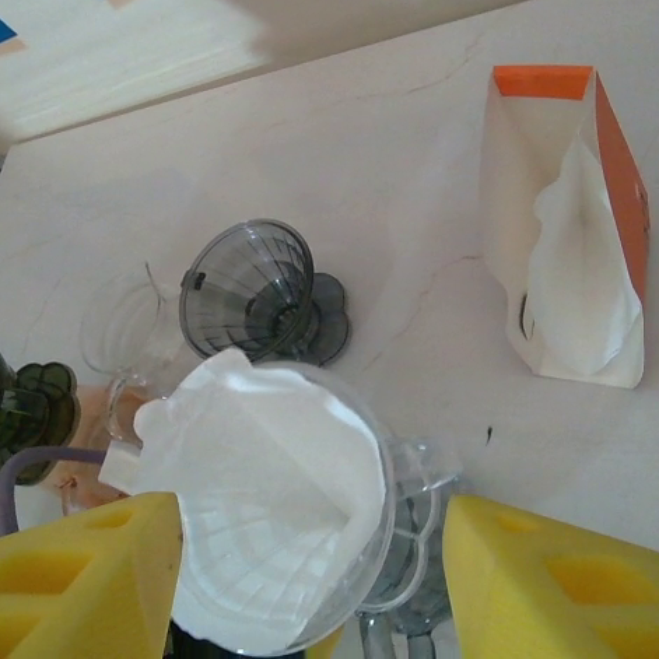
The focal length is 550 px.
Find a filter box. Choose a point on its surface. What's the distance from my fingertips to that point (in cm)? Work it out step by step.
Where the fingertips would meet: pixel (313, 519), depth ≈ 9.4 cm
Filter box: pixel (507, 211), depth ≈ 28.3 cm
Ahead = object depth - fingertip depth = 28.3 - 9.4 = 18.9 cm
Right of the fingertips ≈ 10.3 cm
Down from the fingertips ≈ -9.1 cm
Distance = √(ahead² + right² + down²) = √(18.9² + 10.3² + (-9.1)²) = 23.4 cm
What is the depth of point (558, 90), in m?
0.26
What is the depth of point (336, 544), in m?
0.18
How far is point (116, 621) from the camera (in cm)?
6.5
